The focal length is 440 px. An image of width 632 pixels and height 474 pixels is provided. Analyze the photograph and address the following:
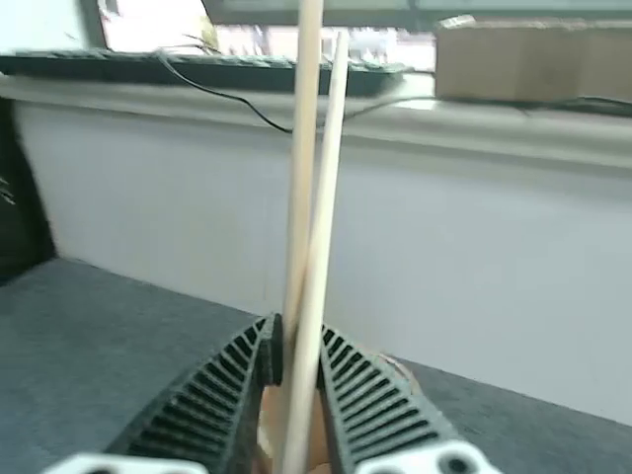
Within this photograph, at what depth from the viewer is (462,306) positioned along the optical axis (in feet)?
1.475

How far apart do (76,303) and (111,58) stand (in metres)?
0.357

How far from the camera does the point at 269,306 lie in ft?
1.910

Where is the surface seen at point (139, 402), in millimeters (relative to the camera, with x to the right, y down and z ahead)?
(-197, 172, 467)

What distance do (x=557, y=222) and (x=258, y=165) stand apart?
302mm

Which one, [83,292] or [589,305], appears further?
[83,292]

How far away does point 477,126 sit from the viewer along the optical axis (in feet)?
1.157

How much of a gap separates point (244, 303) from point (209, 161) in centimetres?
19.6

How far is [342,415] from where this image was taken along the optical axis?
90mm

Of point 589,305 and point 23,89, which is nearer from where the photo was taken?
point 589,305

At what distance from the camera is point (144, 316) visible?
2.033 ft

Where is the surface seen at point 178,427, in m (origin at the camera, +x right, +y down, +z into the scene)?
(-0.028, 0.036, 0.085)

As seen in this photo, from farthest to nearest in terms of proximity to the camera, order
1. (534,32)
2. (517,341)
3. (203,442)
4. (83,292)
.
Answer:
(83,292) > (517,341) > (534,32) > (203,442)

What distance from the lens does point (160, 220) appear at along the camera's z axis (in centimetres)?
60.0

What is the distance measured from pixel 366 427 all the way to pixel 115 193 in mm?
618

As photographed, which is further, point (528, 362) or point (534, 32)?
point (528, 362)

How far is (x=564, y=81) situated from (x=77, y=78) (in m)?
0.521

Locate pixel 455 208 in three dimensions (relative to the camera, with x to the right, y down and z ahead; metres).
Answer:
(0.117, -0.026, 0.410)

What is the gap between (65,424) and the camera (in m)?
0.439

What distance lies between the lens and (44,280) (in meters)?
0.715

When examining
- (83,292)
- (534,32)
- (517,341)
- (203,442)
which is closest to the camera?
(203,442)

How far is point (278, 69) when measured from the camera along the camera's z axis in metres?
0.416

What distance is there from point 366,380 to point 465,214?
33.5cm
